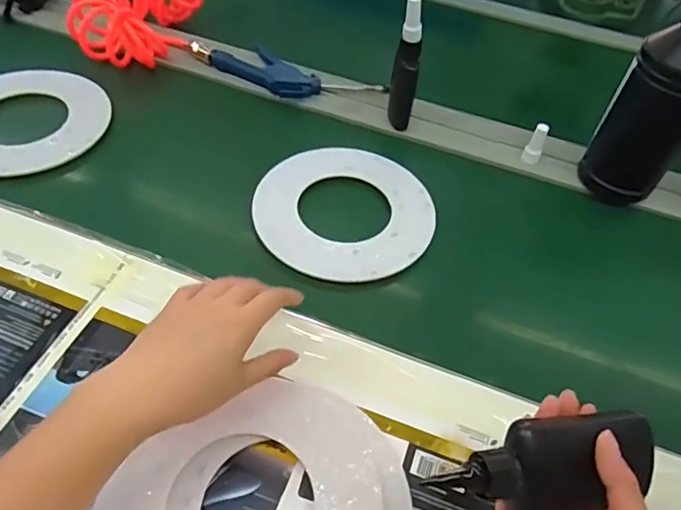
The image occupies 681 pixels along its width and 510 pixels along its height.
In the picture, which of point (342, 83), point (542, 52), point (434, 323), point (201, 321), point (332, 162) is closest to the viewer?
point (201, 321)

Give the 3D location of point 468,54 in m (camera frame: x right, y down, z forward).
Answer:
(0.261, -0.408, 1.096)

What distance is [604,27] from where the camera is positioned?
898 millimetres

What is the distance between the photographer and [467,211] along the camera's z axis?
23.79 inches

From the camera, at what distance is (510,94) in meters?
1.140

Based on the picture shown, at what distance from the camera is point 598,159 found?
64.1 centimetres

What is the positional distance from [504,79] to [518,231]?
2.123 feet

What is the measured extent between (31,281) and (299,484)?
0.311 m

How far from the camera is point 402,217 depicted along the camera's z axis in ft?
1.908

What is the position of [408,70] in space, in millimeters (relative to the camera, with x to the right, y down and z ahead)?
(81, -219, 636)

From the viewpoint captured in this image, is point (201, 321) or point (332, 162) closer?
point (201, 321)

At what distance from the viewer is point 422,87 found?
115.8 cm

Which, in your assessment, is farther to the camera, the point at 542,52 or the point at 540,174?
the point at 542,52

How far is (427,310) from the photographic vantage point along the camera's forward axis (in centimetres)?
54.7

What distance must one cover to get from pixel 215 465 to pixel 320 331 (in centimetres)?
14.4

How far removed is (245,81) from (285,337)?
15.57 inches

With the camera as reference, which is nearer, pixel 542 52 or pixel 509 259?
pixel 509 259

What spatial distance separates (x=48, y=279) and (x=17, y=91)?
29.3cm

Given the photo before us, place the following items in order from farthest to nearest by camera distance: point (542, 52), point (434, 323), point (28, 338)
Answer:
point (542, 52) > point (434, 323) > point (28, 338)

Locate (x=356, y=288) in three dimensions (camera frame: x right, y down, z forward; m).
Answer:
(0.016, 0.034, 0.543)

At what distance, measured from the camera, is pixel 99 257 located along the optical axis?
0.512 metres

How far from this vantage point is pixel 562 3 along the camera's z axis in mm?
911

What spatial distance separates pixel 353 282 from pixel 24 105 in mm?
462
